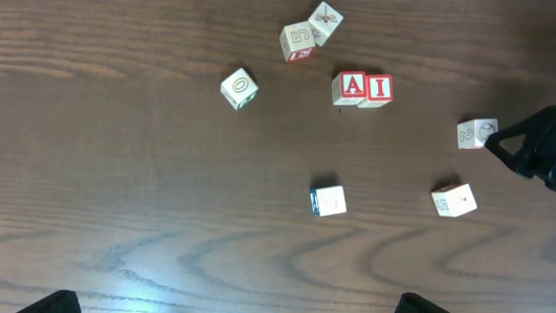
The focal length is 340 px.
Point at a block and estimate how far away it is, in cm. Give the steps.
Pixel: (239, 88)
Endpoints: (226, 98), (252, 79)
Size in pixels = √((252 − 226)² + (98 − 79)²) = 32 px
Physical size ≈ 3.5 cm
Depth = focal length × physical size / size in pixels = 340 × 3.5 / 32 = 37.2 cm
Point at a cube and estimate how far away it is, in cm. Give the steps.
Pixel: (474, 130)
Endpoints: (477, 119), (477, 148)
Size in pixels = 148 − 119 = 29 px
Physical size ≈ 3.3 cm
Depth = focal length × physical size / size in pixels = 340 × 3.3 / 29 = 38.7 cm
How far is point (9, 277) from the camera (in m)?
0.39
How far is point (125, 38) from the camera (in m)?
0.40
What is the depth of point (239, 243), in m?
0.40
